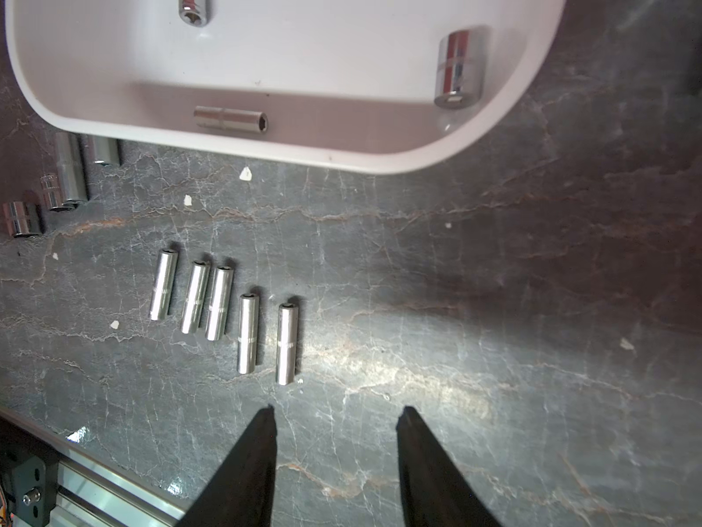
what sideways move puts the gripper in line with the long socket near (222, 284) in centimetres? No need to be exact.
left by 7

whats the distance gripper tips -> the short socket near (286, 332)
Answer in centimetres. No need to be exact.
9

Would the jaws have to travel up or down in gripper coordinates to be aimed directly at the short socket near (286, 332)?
down

